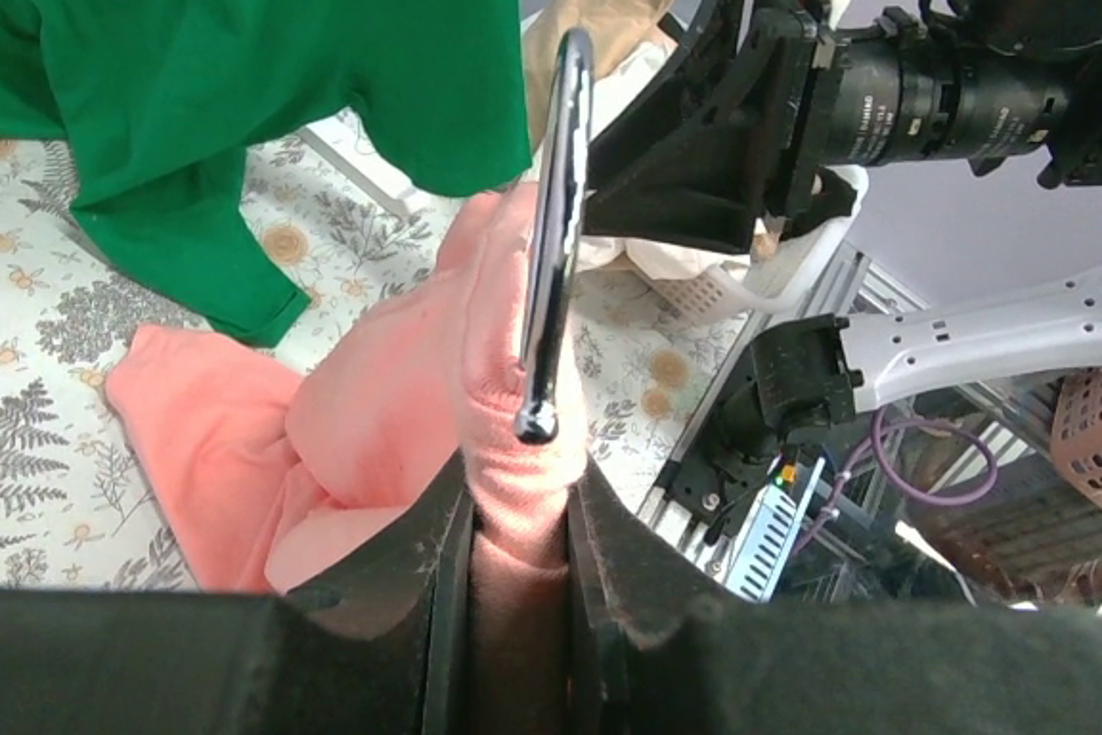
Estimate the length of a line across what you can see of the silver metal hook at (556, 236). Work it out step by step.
True span ≈ 5.5 cm
Edge pixels: (532, 442), (581, 30)
Span in the image = √((581 - 532)² + (442 - 30)²) = 415 px
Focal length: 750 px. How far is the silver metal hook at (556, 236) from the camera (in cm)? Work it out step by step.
Distance from the camera = focal length · true span / span in the image = 750 · 5.5 / 415 = 9.9 cm
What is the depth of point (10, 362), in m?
0.511
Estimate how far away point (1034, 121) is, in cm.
30.8
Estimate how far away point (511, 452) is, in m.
0.108
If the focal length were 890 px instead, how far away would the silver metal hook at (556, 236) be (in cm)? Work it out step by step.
Distance from the camera = focal length · true span / span in the image = 890 · 5.5 / 415 = 11.8 cm
